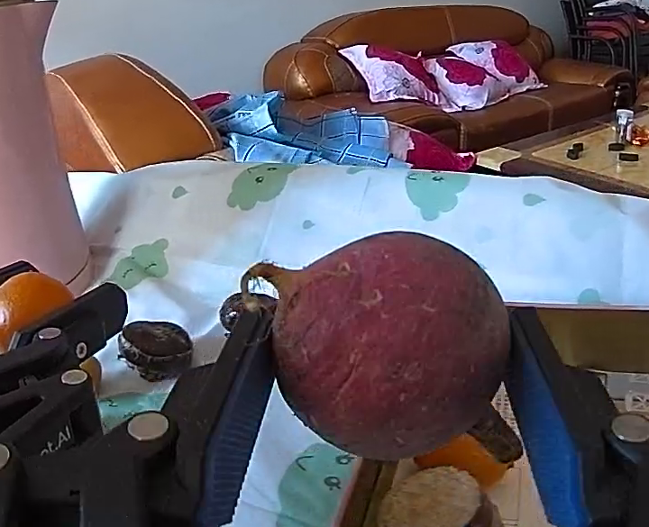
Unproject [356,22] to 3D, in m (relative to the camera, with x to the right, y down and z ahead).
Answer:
(0.151, -1.238, 2.674)

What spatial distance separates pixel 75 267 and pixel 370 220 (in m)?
0.224

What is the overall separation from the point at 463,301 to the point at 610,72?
3.591 meters

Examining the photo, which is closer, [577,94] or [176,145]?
[176,145]

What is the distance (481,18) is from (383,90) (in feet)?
4.227

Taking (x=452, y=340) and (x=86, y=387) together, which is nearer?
(x=452, y=340)

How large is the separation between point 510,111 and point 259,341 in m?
2.633

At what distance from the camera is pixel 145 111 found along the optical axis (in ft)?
4.190

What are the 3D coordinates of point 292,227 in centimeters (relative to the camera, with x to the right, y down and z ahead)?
(-2.3, -2.5, 39.3)

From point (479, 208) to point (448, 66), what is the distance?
2.494 metres

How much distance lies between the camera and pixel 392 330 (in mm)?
97

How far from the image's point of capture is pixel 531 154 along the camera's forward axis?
63.66 inches

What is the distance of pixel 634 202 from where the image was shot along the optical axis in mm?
320

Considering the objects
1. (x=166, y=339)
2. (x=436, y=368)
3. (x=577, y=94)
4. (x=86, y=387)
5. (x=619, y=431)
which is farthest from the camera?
(x=577, y=94)

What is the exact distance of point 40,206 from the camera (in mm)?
356

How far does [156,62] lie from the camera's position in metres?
2.405

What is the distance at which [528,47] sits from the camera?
3239mm

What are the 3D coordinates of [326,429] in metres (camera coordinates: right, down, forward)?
(0.000, 0.032, 0.104)

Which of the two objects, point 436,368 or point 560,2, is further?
point 560,2

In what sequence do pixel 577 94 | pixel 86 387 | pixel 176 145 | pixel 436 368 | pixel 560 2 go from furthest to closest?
pixel 560 2 → pixel 577 94 → pixel 176 145 → pixel 86 387 → pixel 436 368

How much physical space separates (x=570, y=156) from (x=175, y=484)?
1.741 m

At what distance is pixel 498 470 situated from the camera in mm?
205

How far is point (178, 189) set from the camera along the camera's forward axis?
43.9 centimetres
